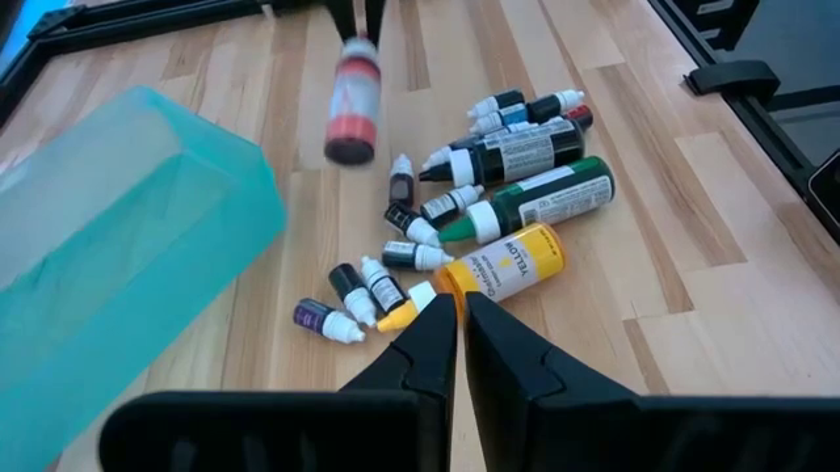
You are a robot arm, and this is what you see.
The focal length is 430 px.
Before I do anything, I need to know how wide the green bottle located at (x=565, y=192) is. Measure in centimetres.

2.7 cm

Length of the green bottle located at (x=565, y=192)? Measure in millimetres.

119 mm

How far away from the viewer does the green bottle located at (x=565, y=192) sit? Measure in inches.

10.8 in

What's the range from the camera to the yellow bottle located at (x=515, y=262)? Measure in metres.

0.251 m

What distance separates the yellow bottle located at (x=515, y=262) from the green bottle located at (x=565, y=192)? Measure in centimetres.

6.3 cm

